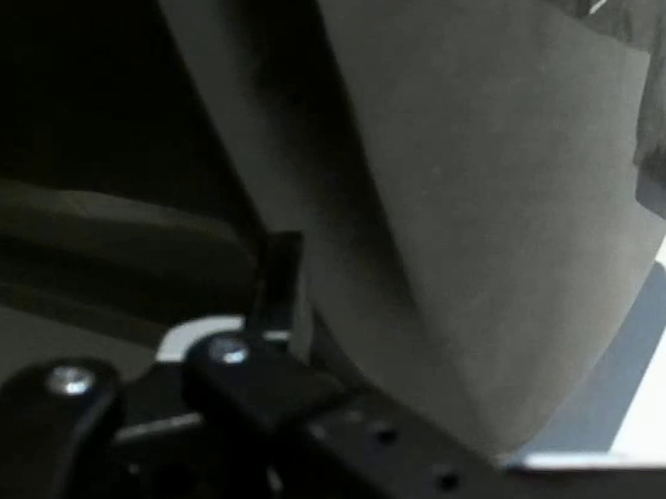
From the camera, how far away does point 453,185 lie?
7.75 inches

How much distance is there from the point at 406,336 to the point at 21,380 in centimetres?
10.6

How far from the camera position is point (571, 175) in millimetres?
239

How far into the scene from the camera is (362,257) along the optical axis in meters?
0.188

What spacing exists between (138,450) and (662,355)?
35.3 cm

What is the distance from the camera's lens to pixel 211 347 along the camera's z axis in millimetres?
117

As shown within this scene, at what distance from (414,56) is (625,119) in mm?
113

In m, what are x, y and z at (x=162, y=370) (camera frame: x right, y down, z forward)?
(-0.023, 0.016, 0.124)

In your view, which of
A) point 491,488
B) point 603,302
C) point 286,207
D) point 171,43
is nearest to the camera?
point 491,488

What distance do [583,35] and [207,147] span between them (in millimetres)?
113

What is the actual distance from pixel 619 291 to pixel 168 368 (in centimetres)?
20.6

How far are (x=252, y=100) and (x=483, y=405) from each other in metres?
0.109

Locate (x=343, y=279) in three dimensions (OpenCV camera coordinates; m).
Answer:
(0.002, 0.006, 0.189)

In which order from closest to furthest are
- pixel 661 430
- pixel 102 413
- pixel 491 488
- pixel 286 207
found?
1. pixel 491 488
2. pixel 102 413
3. pixel 286 207
4. pixel 661 430

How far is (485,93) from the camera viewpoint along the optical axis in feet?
0.646

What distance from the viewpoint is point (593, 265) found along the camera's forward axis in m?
0.267

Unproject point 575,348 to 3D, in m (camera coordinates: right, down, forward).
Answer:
(0.073, 0.030, 0.267)

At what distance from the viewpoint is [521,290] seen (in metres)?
0.231

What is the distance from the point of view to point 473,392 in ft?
0.736

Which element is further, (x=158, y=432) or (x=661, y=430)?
(x=661, y=430)

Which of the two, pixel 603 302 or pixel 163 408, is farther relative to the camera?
pixel 603 302

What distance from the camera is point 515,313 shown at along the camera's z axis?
9.11 inches

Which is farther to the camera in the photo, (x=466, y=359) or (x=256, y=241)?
(x=466, y=359)
